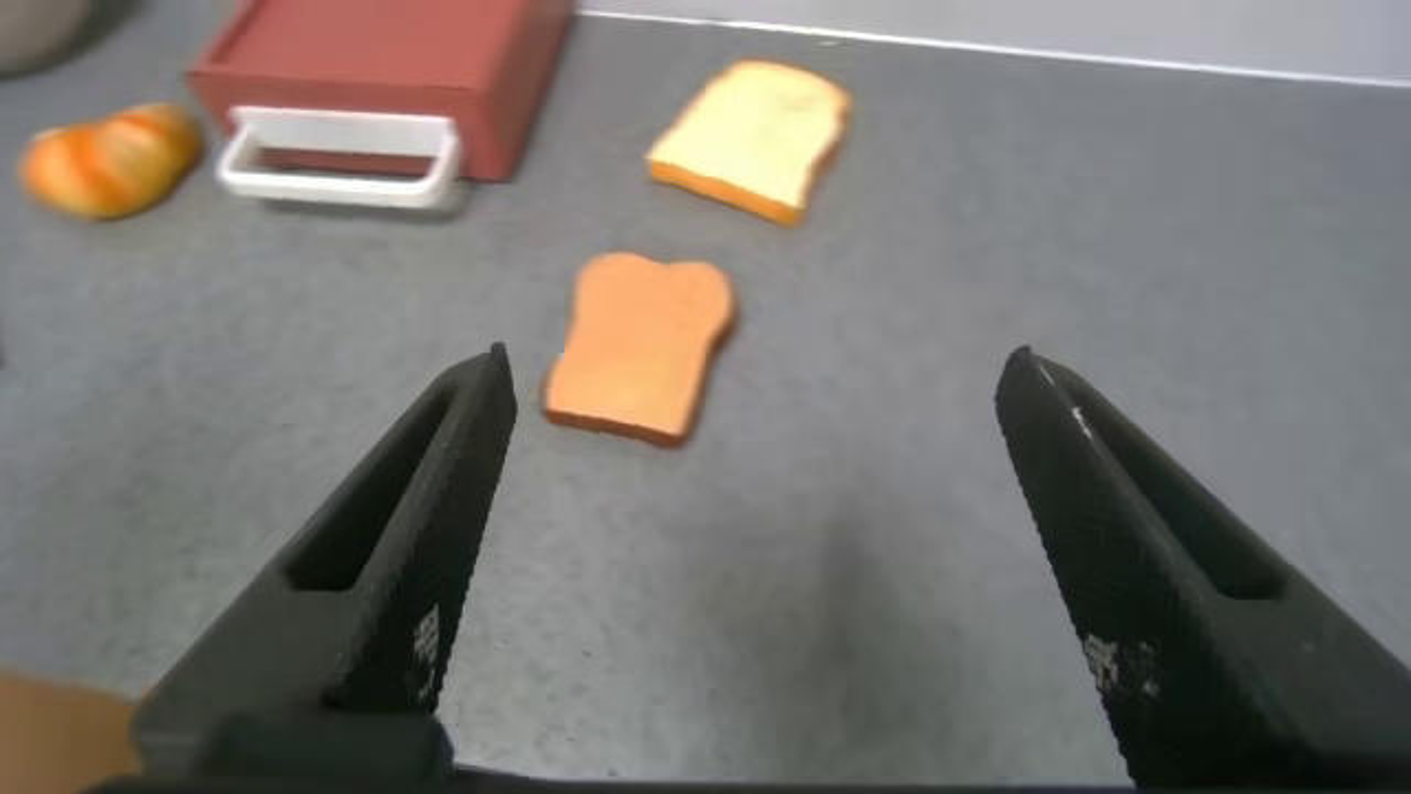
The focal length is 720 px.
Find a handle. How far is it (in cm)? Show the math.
Location: (281, 129)
Opposite edges: (226, 150), (457, 164)
Size in the image = sqrt((457 - 226)^2 + (164 - 150)^2) = 231 px
Physical size ≈ 15.5 cm
Distance from the camera = focal length * physical size / size in the image = 720 * 15.5 / 231 = 48.3 cm
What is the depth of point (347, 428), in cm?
40.4
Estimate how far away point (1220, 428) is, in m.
0.39
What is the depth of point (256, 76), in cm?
43.8
